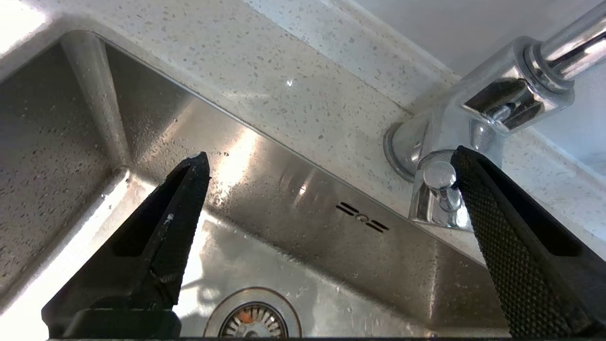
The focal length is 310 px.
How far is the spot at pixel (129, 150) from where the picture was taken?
About 32 centimetres.

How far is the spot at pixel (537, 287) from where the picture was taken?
About 7 centimetres.

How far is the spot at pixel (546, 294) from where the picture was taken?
About 7 centimetres.

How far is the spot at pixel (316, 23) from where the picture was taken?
About 25 centimetres.

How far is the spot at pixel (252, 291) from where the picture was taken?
About 37 centimetres.

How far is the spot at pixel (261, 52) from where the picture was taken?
About 23 centimetres.

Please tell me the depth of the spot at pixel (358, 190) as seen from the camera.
About 23 centimetres.

